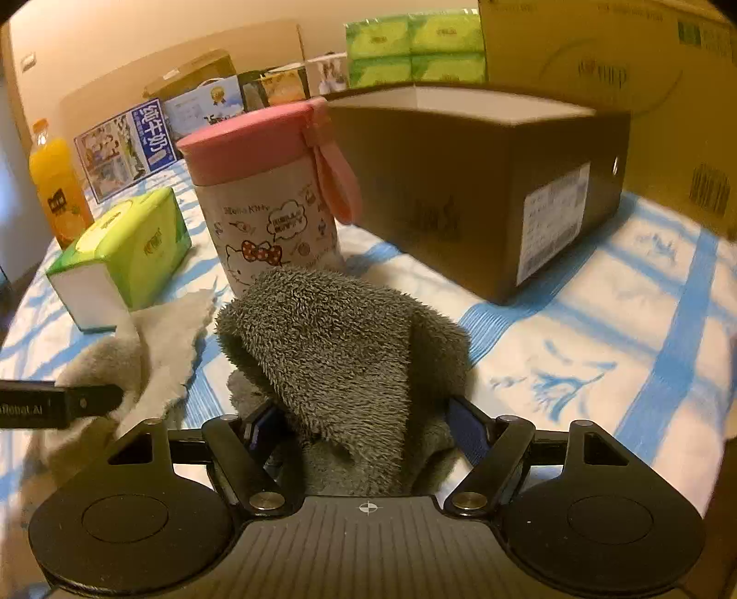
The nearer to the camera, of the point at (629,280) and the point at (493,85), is the point at (629,280).
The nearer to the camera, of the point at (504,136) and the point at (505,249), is the point at (504,136).
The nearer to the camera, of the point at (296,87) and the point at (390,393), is the point at (390,393).
